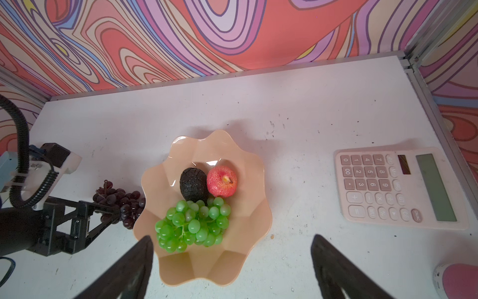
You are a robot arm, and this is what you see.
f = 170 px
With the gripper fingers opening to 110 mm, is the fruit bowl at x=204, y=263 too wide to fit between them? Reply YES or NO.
YES
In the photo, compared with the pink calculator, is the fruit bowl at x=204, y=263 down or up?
down
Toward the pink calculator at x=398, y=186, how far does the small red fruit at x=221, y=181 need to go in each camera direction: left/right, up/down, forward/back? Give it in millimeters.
right 312 mm, down 4 mm, back 26 mm
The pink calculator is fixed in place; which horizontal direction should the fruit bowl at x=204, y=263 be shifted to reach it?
right
